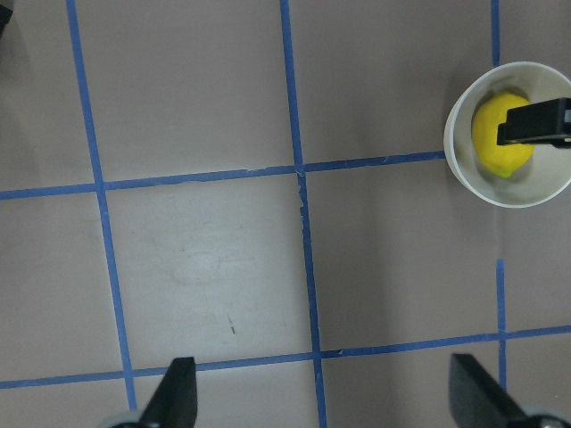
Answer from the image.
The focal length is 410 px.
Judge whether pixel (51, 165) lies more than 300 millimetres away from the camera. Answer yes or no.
Yes.
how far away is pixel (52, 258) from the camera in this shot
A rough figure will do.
502 millimetres.
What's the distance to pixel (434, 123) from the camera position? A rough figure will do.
497 millimetres.
